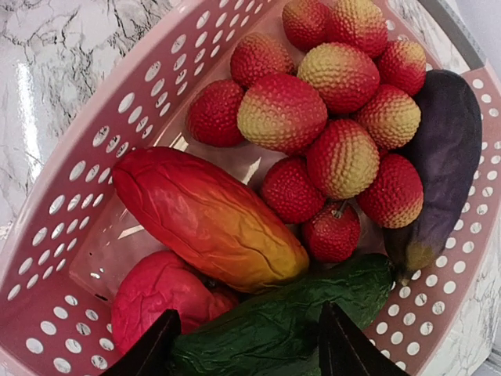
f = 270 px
the way the dark eggplant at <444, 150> has to move sideways to be horizontally centred in the shot: left.
If the pink basket at <75, 242> were picked up and set down at the grey handle, it would have traveled across the image to the right.
The green cucumber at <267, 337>, compared to the grey handle, appears on the left side in the image.
toward the pink basket at <75, 242>, the camera-relative depth direction for the green cucumber: farther
